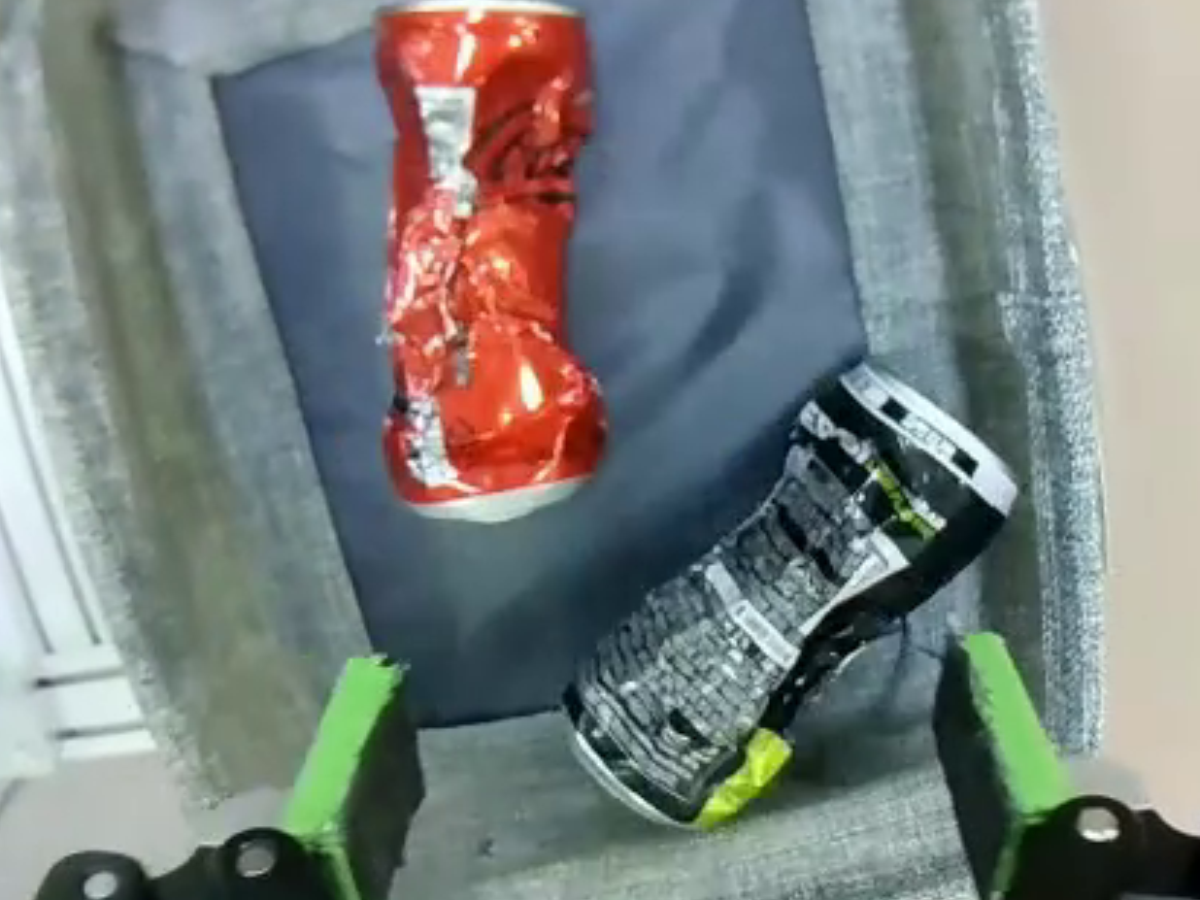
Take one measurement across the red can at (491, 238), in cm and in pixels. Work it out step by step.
Real size ≈ 11.7 cm
Opposite edges: (488, 7), (496, 516)
Apparent size = √((496 − 488)² + (516 − 7)²) = 509 px
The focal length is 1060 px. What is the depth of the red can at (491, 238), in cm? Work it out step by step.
Depth = focal length × real size / apparent size = 1060 × 11.7 / 509 = 24.4 cm
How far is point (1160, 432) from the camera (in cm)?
31.1
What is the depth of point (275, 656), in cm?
28.7
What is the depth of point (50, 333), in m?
0.206
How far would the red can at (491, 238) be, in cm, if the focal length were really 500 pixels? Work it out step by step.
Depth = focal length × real size / apparent size = 500 × 11.7 / 509 = 11.5 cm
